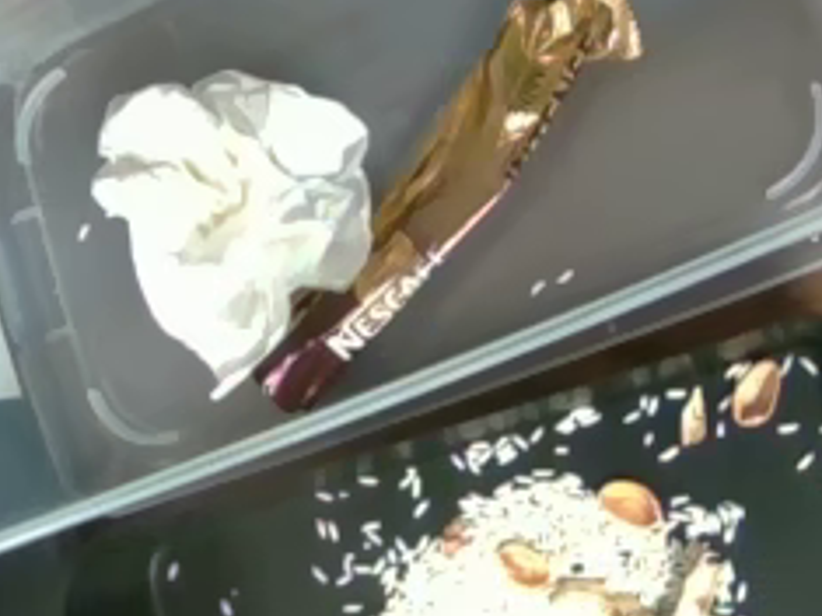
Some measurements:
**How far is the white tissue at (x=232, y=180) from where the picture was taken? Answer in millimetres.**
355 millimetres

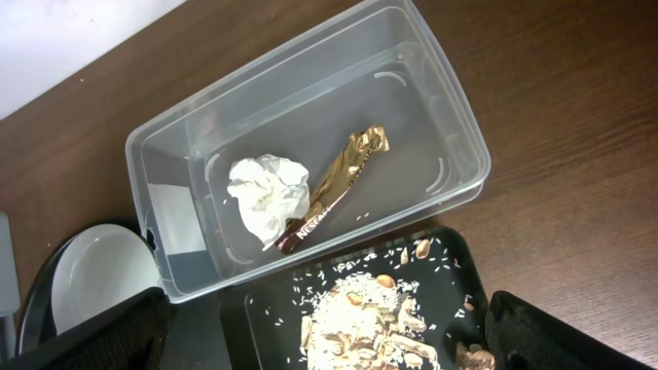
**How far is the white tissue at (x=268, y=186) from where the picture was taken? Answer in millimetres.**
355 millimetres

